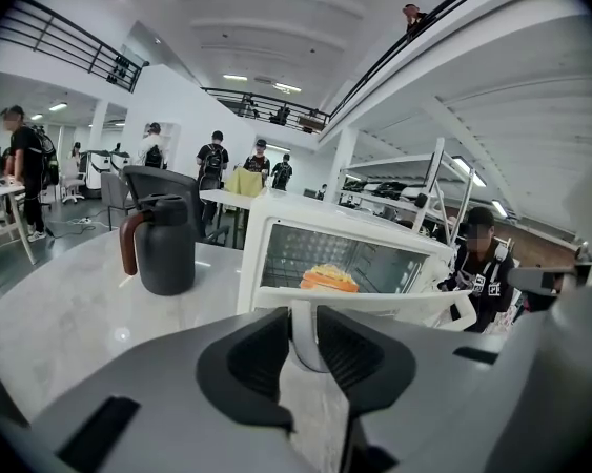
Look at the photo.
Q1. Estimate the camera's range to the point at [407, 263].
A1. 31.5 centimeters

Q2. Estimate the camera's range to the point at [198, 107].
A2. 261.1 centimeters

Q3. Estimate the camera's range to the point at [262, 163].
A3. 239.3 centimeters

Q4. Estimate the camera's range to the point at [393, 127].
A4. 219.3 centimeters

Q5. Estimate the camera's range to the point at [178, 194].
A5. 58.7 centimeters

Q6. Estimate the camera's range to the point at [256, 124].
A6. 394.3 centimeters

